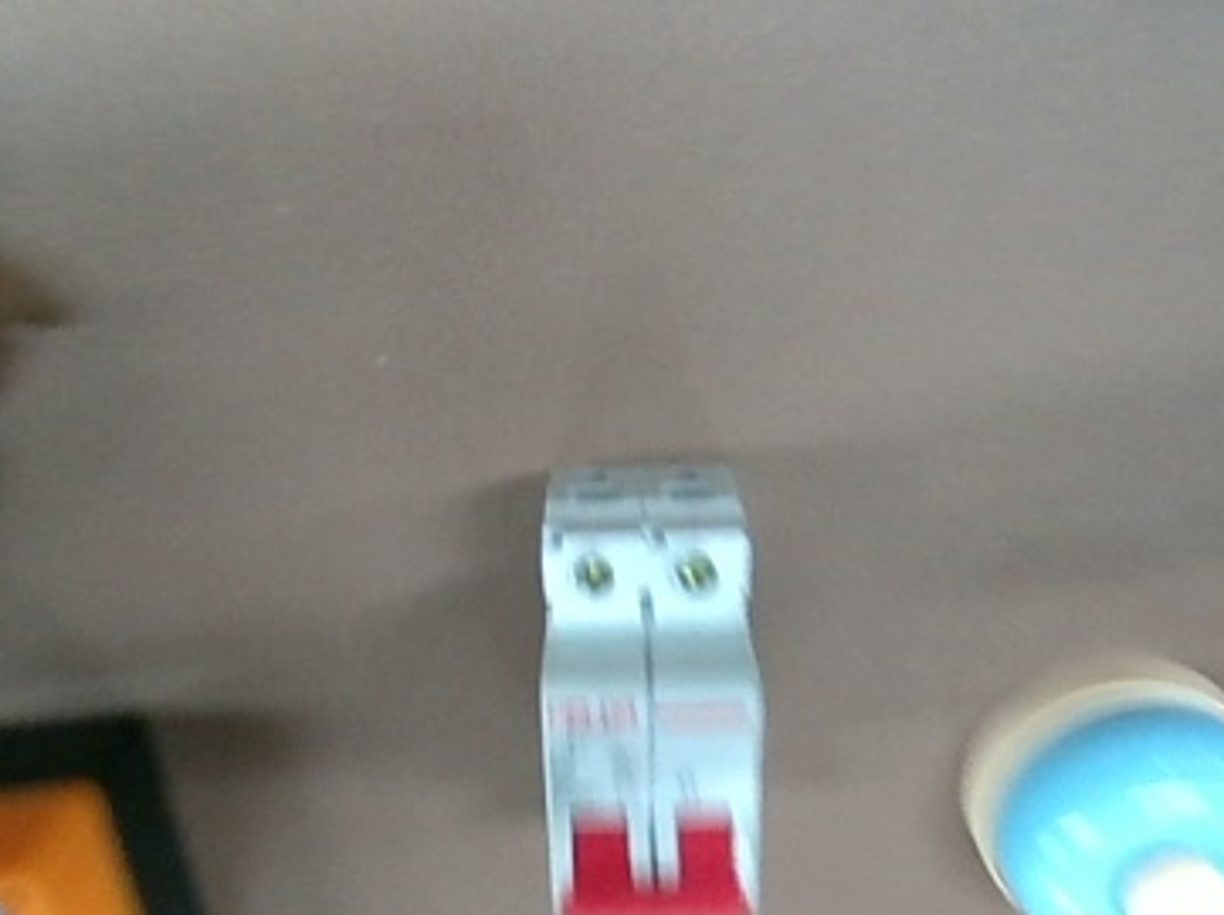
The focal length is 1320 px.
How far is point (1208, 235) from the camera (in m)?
0.25
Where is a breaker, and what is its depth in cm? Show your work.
Position in the image: (652, 747)
Edge pixels: (540, 698), (761, 698)
Size in the image = 761 − 540 = 221 px
Actual size ≈ 3.7 cm
Depth = focal length × actual size ÷ size in the image = 1320 × 3.7 ÷ 221 = 22.1 cm
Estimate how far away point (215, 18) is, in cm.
23.4
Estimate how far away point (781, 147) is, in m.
0.24
